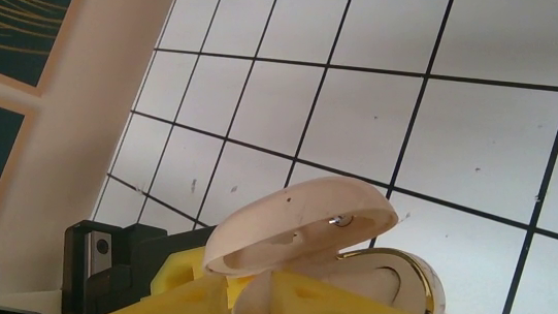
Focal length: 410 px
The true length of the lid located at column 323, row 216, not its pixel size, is 4.8 centimeters.
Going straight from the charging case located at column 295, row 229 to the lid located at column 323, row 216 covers 0.9 centimeters.
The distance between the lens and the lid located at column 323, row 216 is 9.1 centimeters.
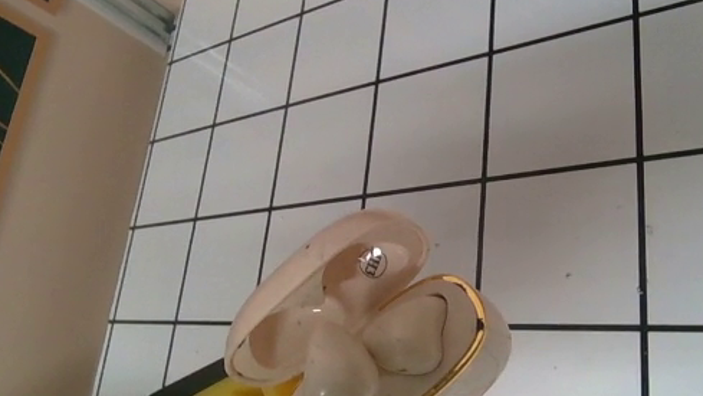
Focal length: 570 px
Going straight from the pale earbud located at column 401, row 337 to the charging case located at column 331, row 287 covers 1.7 centimeters.
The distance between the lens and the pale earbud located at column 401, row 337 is 11.4 centimeters.
